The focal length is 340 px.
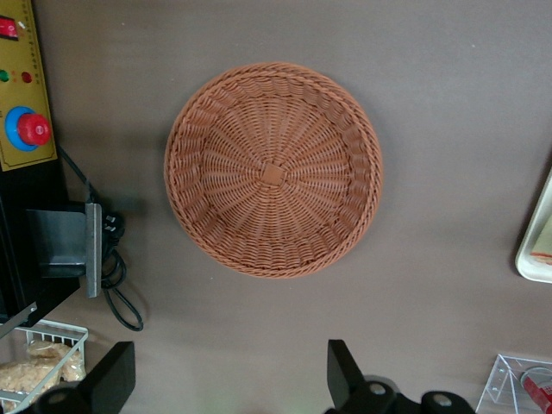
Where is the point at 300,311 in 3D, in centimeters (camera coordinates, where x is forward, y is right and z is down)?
(57.3, 3.8, 17.2)

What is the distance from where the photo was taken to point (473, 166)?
1.543 feet

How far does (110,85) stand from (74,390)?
0.48 m

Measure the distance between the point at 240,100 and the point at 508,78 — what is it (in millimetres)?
351

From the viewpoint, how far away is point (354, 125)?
41.6 cm

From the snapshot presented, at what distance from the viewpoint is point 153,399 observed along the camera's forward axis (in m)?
0.67

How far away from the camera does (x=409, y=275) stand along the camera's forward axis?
533 mm

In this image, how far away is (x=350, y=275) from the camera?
1.779 feet

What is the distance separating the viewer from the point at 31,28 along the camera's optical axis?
445 millimetres

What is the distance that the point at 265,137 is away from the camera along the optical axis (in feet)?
1.54

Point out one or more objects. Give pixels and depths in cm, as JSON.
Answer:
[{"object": "basket", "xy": [272, 168], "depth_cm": 48.2}]

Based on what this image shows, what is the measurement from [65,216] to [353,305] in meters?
0.47

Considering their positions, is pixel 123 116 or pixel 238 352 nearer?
pixel 123 116

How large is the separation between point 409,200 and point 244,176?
246mm

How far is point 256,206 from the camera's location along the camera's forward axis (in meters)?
0.50

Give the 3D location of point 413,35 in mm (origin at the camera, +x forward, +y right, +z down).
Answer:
(425, 173, -225)

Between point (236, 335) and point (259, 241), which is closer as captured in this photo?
point (259, 241)
